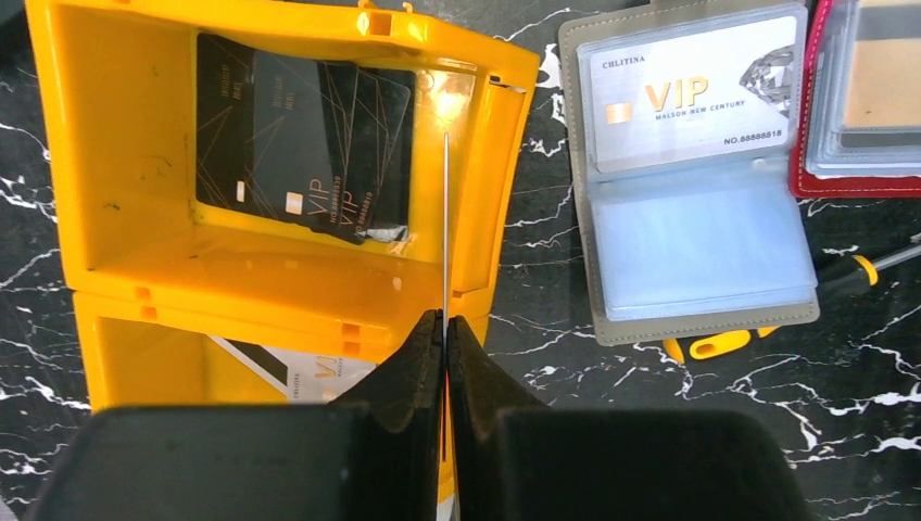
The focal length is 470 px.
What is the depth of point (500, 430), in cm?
3.4
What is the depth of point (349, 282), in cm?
22.1
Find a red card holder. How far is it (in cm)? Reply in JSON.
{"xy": [807, 187], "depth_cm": 21.7}
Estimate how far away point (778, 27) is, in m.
0.197
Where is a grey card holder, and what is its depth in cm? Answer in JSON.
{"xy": [631, 322], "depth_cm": 22.5}
